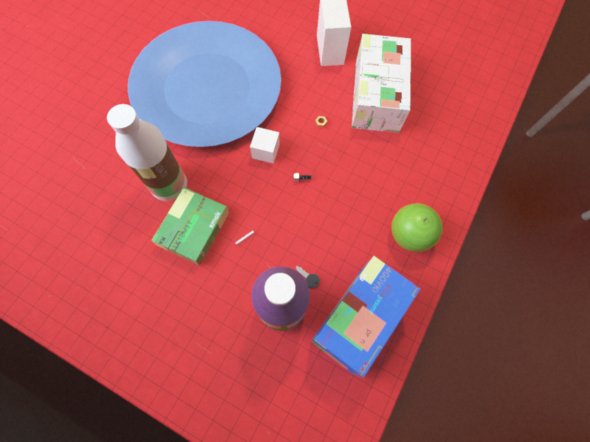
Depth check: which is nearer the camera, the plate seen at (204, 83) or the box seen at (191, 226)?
box
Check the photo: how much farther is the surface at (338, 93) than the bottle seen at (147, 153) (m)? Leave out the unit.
0.189
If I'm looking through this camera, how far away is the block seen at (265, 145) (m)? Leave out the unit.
0.571
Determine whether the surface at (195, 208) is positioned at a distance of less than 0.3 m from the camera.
No
